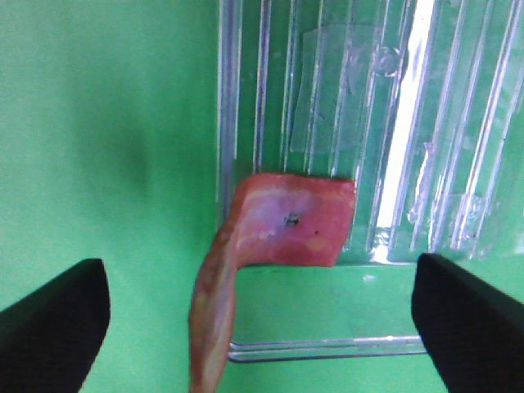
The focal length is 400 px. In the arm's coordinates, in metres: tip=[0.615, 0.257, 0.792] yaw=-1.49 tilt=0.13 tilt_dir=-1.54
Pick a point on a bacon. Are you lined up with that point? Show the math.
Bacon: pixel (287, 229)
Going straight down, the gripper lands at: (243, 212)
Gap right in the image ≈ 0.020 m
Gap up in the image ≈ -0.012 m
Image right, in the arm's axes = (cos(yaw), sin(yaw)) = (cos(-1.49), sin(-1.49)) = (0.081, -0.997)
Image up, in the arm's axes = (-sin(yaw), cos(yaw)) = (0.997, 0.081)
Move = gap right · image right + gap up · image up = 0.020 · (0.081, -0.997) + (-0.012) · (0.997, 0.081) = (-0.010, -0.021) m
Goal = tip + move = (0.615, 0.257) + (-0.010, -0.021) = (0.605, 0.236) m
Distance to move = √((-0.010)² + (-0.021)²) = 0.023 m
Lined up (within 0.02 m)? 0.023 ≥ 0.02, so no
